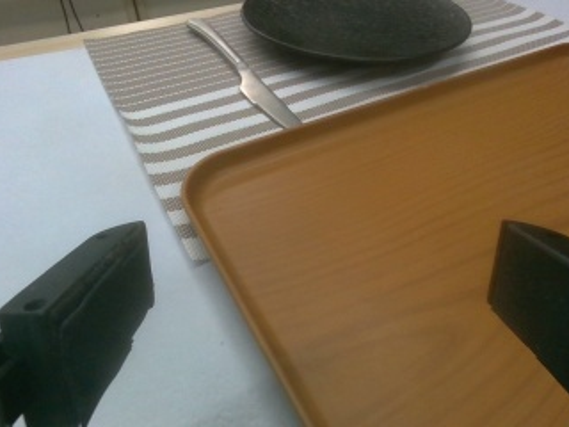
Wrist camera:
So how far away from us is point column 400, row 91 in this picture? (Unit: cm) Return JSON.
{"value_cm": 29.8}

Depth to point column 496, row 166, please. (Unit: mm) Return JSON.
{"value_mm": 232}

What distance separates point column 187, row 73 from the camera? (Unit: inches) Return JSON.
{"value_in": 12.4}

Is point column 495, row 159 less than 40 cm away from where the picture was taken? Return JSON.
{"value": true}

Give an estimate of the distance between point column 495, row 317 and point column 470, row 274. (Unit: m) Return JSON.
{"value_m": 0.022}

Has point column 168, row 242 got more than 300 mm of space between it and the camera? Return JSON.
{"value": false}

